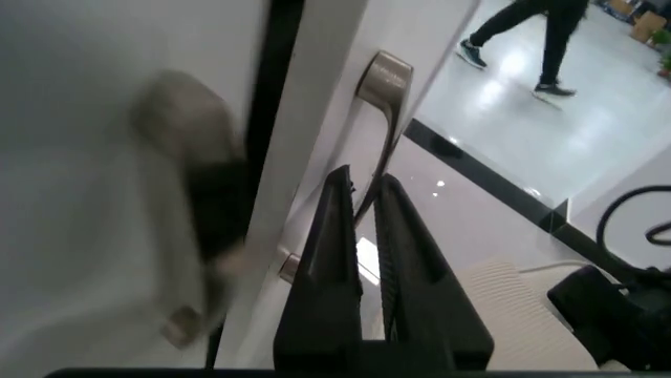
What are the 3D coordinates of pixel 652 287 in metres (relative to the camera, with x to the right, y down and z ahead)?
(0.220, 0.065, 0.235)

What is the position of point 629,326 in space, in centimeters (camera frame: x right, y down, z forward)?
(19.1, 8.6, 22.0)

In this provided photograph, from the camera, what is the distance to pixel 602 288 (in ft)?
0.779

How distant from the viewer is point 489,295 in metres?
0.232

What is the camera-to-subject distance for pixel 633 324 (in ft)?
0.716

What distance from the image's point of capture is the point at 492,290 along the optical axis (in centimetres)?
23.4

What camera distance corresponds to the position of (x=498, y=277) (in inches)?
9.49

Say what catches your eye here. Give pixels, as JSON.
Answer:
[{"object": "handle", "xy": [383, 85]}]

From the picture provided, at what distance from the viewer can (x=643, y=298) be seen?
0.226 metres

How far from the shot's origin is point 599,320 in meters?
0.232

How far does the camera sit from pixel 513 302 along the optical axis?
0.741 feet
